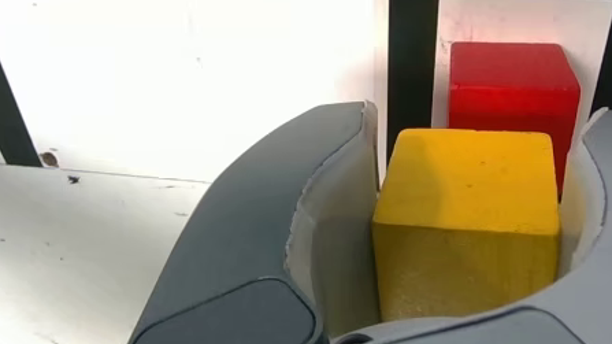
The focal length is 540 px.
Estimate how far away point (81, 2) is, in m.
0.212
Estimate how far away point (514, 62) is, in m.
0.181
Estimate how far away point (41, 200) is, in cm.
27.3
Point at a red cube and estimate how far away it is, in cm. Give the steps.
Position in the image: (507, 87)
Opposite edges: (449, 113), (576, 119)
Span in pixels = √((576 − 449)² + (119 − 113)²) = 127 px
Physical span ≈ 3.9 cm
Depth = focal length × physical span ÷ span in pixels = 540 × 3.9 ÷ 127 = 16.6 cm
